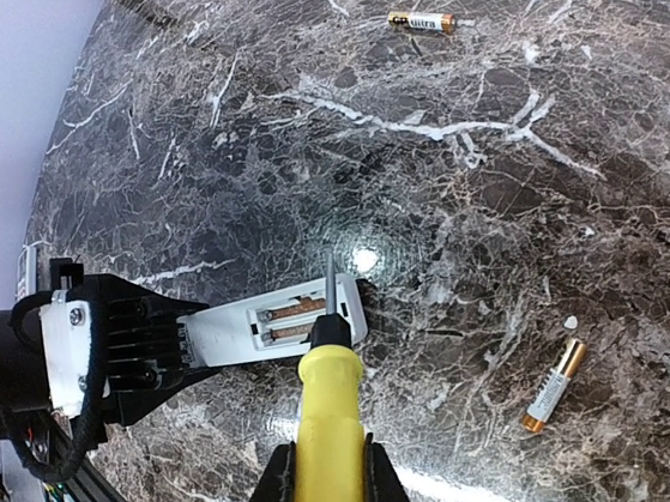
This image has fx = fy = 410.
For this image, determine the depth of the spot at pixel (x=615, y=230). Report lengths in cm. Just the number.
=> 15.2
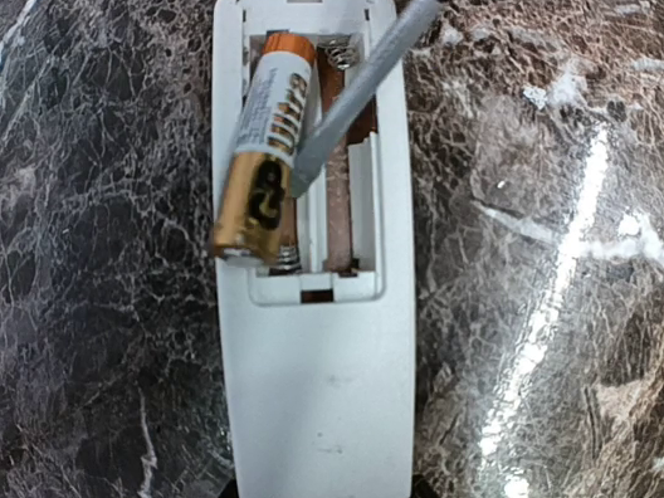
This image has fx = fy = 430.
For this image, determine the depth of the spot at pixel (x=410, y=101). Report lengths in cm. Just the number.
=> 9.3
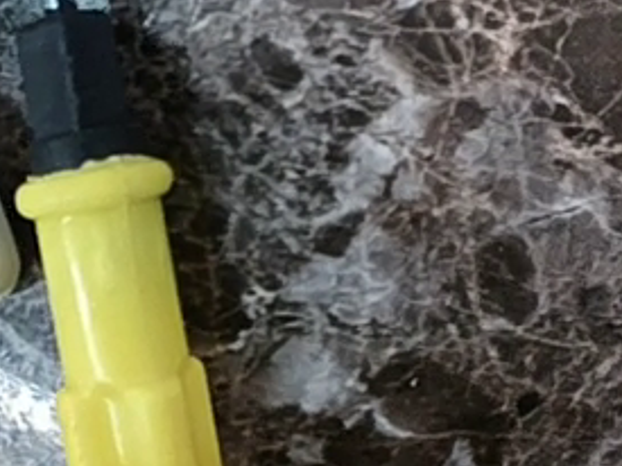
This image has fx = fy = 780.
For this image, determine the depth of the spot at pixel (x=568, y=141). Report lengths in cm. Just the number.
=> 9.2
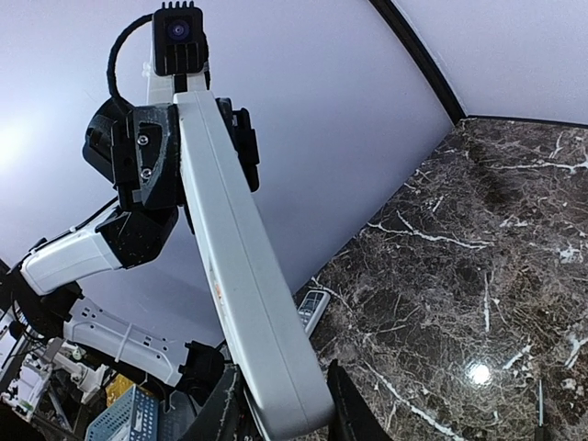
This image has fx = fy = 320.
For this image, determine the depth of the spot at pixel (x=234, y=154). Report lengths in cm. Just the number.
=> 11.7
